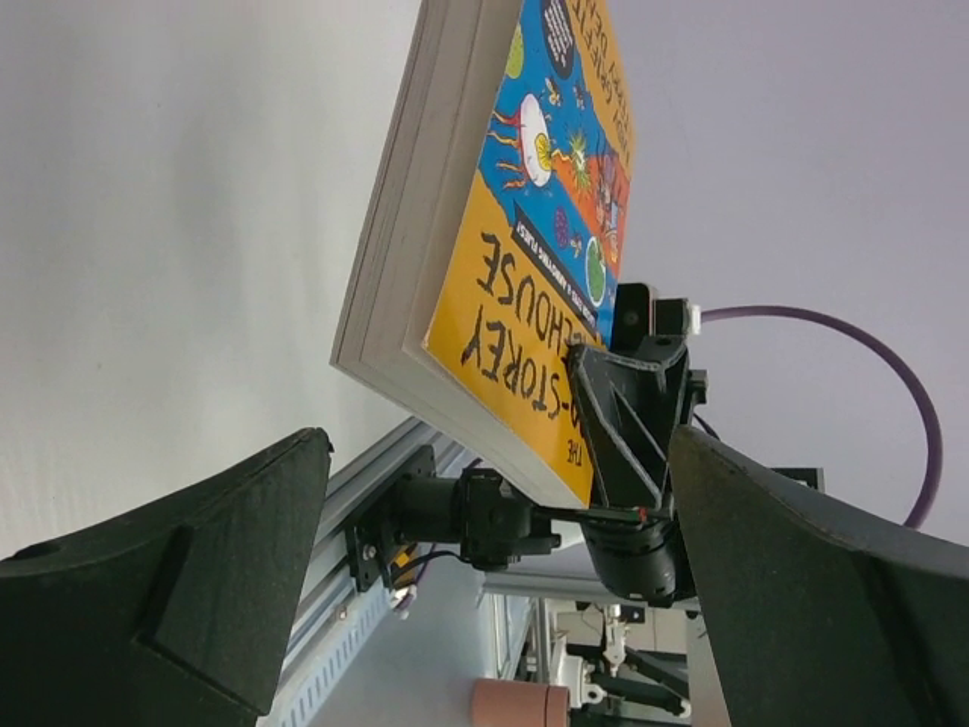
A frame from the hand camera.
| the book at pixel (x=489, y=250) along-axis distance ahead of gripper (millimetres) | 41 |
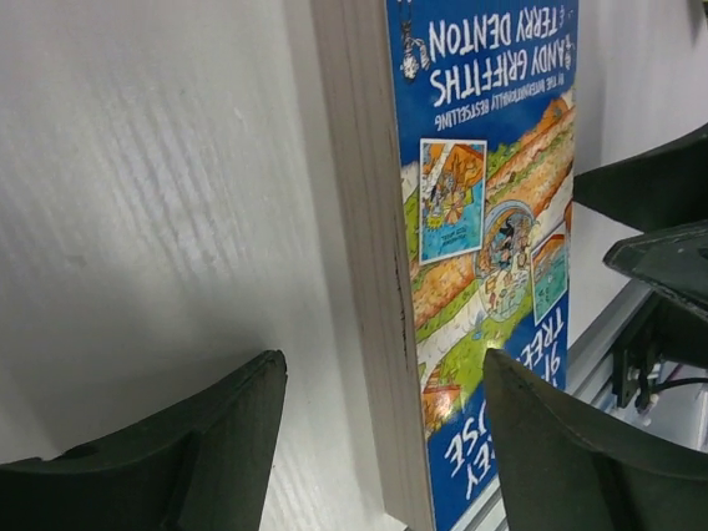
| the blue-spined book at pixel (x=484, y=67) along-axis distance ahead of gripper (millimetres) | 79 |
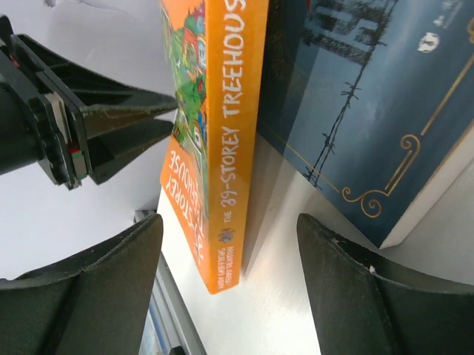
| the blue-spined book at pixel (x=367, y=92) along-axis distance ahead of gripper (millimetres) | 7 |
